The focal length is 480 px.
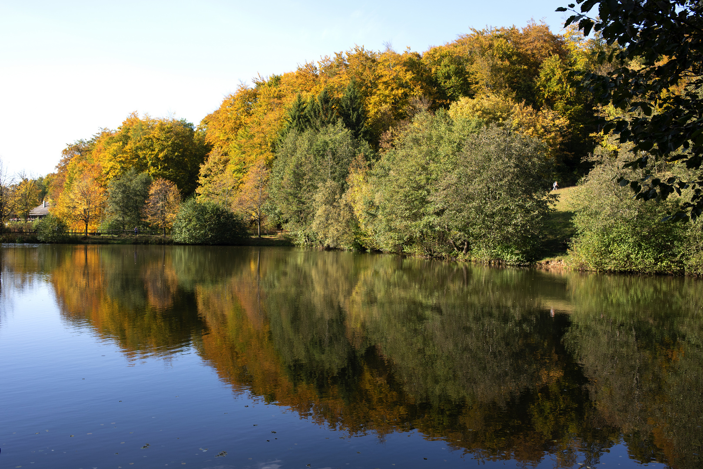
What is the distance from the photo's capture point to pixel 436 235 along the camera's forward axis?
1577 inches

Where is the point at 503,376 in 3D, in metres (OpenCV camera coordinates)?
(2.99, 2.80, 9.51)

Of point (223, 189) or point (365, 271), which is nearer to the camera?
point (365, 271)

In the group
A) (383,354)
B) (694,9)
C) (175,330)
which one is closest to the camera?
(694,9)

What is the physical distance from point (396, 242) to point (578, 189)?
16385mm

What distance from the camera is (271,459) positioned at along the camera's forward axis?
20.4 ft

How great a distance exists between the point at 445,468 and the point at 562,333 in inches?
331

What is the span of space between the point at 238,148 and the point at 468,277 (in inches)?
2012

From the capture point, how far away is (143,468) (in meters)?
5.91

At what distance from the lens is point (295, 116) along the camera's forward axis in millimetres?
63469

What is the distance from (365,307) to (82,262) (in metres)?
24.4

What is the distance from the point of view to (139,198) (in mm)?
65250

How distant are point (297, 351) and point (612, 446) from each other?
258 inches

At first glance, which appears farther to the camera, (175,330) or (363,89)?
(363,89)

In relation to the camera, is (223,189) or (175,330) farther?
(223,189)

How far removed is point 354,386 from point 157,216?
60.7m

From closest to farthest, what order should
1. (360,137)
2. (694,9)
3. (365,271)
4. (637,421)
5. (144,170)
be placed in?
(694,9)
(637,421)
(365,271)
(360,137)
(144,170)

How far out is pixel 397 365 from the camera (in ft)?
33.4

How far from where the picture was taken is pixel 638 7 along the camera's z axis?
4902 mm

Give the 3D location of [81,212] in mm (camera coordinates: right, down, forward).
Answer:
(-36516, -3026, 65438)

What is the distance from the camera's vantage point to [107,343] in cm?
1182

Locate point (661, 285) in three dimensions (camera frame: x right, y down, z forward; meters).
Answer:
(15.01, 2.49, 23.39)

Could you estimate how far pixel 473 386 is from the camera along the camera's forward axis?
891 centimetres
